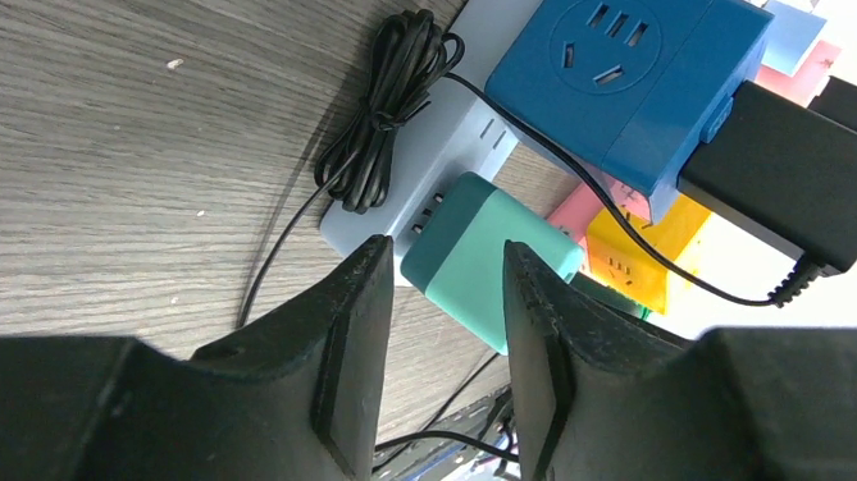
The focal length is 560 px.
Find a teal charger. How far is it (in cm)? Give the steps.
Location: (452, 262)
Endpoints: (450, 314), (528, 210)
Apparent size = sqrt((528 - 450)**2 + (314 - 210)**2) = 130 px
True size ~ 4.0 cm
Depth = focal length * true size / apparent size = 560 * 4.0 / 130 = 17.2 cm
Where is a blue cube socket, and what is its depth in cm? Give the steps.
Location: (629, 59)
Endpoints: (543, 0), (721, 123)
Apparent size = sqrt((721 - 543)**2 + (123 - 0)**2) = 216 px
True size ~ 6.3 cm
Depth = focal length * true size / apparent size = 560 * 6.3 / 216 = 16.3 cm
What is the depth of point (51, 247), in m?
0.124
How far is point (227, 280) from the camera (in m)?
0.172
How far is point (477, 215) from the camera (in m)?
0.171
